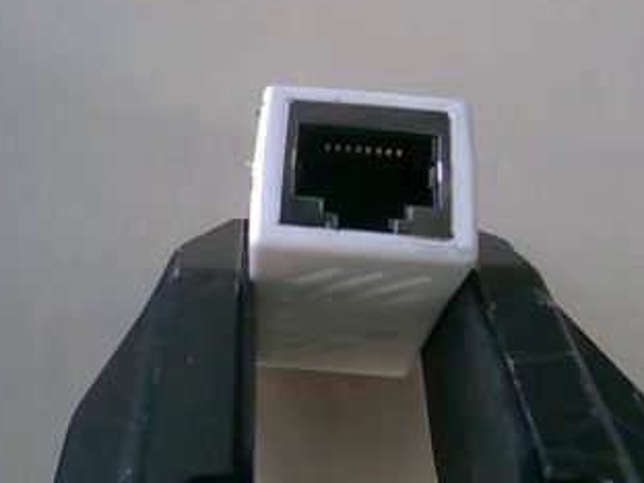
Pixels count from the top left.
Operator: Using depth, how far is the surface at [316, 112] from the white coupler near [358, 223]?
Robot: about 13 millimetres
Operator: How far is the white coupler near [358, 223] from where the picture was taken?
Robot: about 86 millimetres
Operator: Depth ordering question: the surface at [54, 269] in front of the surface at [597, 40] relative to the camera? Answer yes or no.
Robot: yes
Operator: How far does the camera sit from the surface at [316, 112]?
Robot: about 82 millimetres
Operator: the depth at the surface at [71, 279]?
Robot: about 104 millimetres
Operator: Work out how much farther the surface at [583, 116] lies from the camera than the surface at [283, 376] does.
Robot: about 21 millimetres
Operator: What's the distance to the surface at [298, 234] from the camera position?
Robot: about 77 millimetres
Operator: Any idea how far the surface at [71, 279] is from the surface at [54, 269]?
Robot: about 3 millimetres
